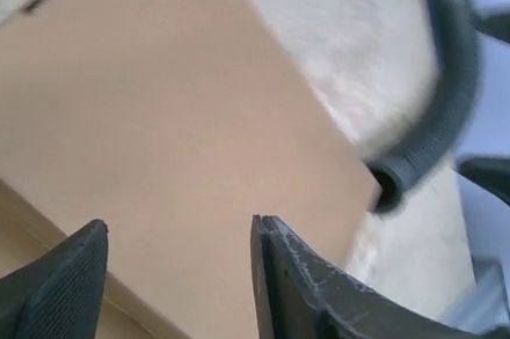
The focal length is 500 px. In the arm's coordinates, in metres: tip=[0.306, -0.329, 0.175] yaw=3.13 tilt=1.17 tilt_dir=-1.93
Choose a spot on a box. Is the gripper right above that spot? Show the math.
Box: at (128, 113)
Spot straight below the gripper: (41, 229)
Gap right in the picture ≈ 0.030 m
Gap up in the picture ≈ 0.056 m
Picture right, in the arm's axes = (cos(yaw), sin(yaw)) = (cos(3.13), sin(3.13)) = (-1.000, 0.012)
Picture up, in the arm's axes = (-sin(yaw), cos(yaw)) = (-0.012, -1.000)
Move = gap right * picture right + gap up * picture up = 0.030 * (-1.000, 0.012) + 0.056 * (-0.012, -1.000) = (-0.031, -0.056) m
Target = tip + move = (0.306, -0.329) + (-0.031, -0.056) = (0.275, -0.385) m
Length of the move = sqrt((-0.031)^2 + (-0.056)^2) = 0.064 m
Lined up (within 0.02 m)? 0.064 >= 0.02, so no
